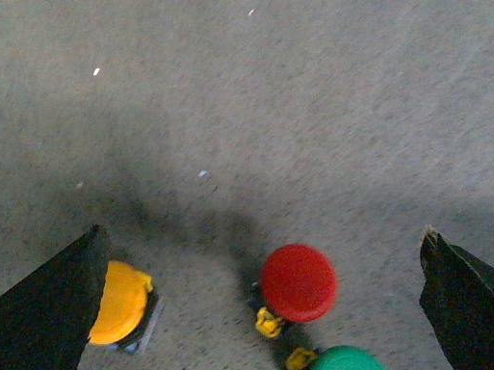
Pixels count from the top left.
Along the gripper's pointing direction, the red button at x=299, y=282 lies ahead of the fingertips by 5.7 centimeters.
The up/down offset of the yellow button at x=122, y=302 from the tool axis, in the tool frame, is 8.3 centimeters down.
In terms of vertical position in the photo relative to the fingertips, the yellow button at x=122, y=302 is further down.
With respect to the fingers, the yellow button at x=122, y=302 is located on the left.
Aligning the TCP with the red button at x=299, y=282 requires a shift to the right.
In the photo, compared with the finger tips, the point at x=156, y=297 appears lower.
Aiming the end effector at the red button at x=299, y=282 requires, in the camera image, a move down.
